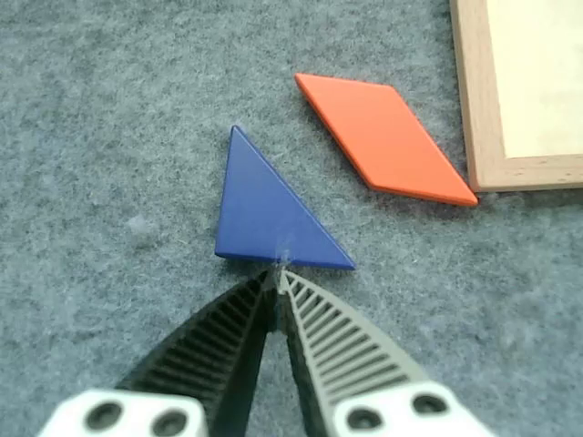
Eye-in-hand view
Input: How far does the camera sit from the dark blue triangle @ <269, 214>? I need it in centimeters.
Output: I'd say 13 cm.
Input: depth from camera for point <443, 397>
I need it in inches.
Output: 3 in or so.
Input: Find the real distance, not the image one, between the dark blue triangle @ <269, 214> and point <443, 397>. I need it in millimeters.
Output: About 77 mm.
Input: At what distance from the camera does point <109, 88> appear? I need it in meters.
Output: Estimated at 0.16 m.
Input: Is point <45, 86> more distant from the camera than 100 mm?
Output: Yes
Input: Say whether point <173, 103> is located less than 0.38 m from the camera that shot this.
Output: Yes
